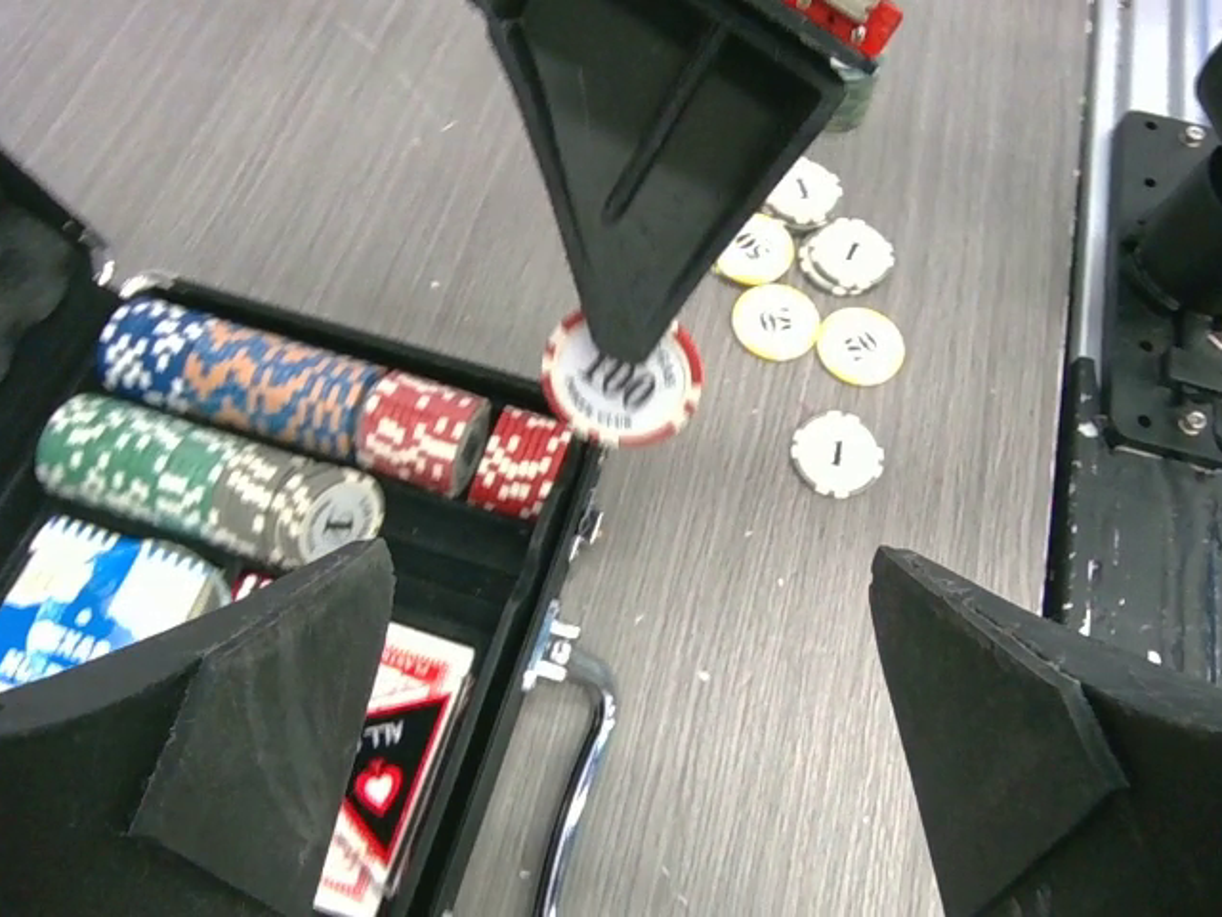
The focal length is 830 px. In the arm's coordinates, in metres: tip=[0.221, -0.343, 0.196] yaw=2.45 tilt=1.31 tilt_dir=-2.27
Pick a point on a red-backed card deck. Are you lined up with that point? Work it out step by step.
Red-backed card deck: at (421, 682)
Where the gripper would land if it went straight down: (620, 710)
Gap right in the picture ≈ -0.069 m
Gap up in the picture ≈ 0.005 m
Picture right, in the arm's axes = (cos(yaw), sin(yaw)) = (cos(2.45), sin(2.45)) = (-0.770, 0.638)
Picture up, in the arm's axes = (-sin(yaw), cos(yaw)) = (-0.638, -0.770)
Move = gap right × picture right + gap up × picture up = -0.069 × (-0.770, 0.638) + 0.005 × (-0.638, -0.770) = (0.050, -0.048) m
Goal = tip + move = (0.221, -0.343) + (0.050, -0.048) = (0.271, -0.391) m
Distance to move = √(0.050² + (-0.048)²) = 0.069 m
Lined up (within 0.02 m)? 0.069 ≥ 0.02, so no
